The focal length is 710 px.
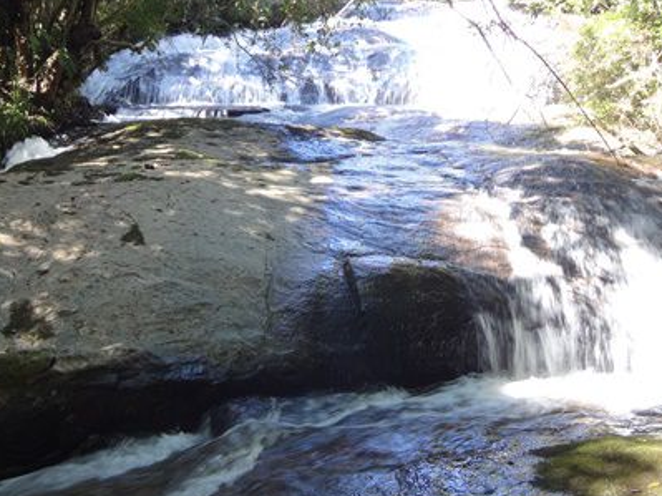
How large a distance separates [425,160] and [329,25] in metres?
2.06

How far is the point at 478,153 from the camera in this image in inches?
284

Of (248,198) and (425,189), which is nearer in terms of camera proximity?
(248,198)

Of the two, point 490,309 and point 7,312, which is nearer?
point 7,312

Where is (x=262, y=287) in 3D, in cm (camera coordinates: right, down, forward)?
(-39, 23, 409)

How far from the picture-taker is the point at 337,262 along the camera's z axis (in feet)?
14.2

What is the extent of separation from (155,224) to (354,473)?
7.17 feet

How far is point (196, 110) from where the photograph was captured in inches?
411

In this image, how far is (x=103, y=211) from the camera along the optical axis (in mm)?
4468

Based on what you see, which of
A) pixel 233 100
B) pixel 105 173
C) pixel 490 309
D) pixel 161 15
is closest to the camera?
pixel 490 309

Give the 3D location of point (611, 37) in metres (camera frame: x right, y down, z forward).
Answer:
(3.23, -2.42, 8.21)

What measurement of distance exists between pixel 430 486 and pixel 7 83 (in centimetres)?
688

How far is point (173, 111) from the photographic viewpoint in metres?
10.5

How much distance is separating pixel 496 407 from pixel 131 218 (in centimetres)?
243

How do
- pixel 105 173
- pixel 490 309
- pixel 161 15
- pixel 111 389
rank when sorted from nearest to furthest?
pixel 111 389
pixel 490 309
pixel 105 173
pixel 161 15

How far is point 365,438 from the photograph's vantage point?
3.29m

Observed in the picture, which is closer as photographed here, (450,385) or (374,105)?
(450,385)

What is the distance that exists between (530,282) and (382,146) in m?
3.32

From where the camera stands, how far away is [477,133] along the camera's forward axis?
27.5 feet

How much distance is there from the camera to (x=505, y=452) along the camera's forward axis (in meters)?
2.84

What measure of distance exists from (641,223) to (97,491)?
4.31 metres

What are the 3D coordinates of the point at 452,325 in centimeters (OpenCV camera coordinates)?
(71, 46, 419)

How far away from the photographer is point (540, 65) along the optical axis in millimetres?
8862
